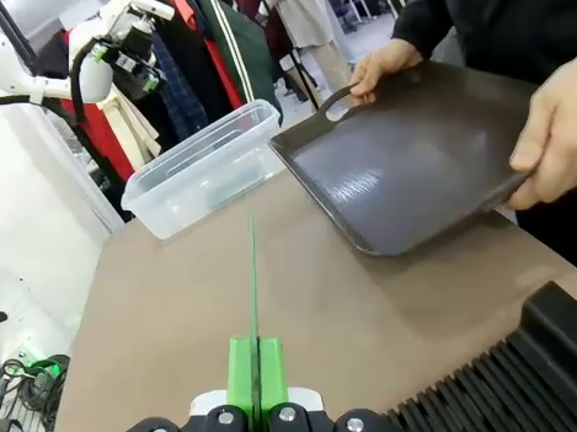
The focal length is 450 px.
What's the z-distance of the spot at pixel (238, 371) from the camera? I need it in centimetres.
12.7 cm.

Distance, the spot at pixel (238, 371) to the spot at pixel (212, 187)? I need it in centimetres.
66.7 cm.

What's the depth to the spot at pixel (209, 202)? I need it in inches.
31.2 in.

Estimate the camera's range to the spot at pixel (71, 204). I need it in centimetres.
193.4 cm.

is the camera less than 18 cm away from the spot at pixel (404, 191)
No.

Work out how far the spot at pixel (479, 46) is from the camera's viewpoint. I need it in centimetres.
48.8 cm.

